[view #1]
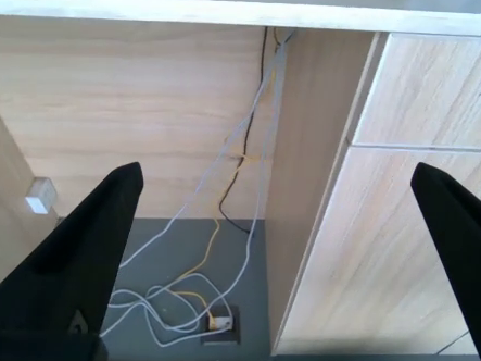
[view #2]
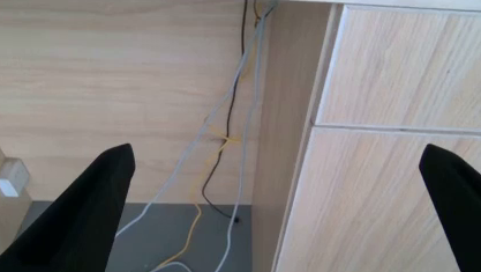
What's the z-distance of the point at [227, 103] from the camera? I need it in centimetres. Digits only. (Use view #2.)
101.8
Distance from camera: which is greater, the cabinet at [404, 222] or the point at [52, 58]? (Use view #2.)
point at [52, 58]
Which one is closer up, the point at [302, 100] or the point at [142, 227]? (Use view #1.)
point at [302, 100]
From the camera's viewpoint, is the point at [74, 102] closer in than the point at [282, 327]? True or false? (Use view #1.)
False
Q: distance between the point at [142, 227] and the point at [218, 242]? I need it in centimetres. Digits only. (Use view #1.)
28.1
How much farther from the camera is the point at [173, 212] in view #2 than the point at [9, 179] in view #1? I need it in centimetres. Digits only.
24.7
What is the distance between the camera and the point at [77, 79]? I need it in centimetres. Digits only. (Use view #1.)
93.1
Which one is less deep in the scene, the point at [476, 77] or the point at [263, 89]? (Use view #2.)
point at [476, 77]
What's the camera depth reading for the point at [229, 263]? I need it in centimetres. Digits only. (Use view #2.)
116.8
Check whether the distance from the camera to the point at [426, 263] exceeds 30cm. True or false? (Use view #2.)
True
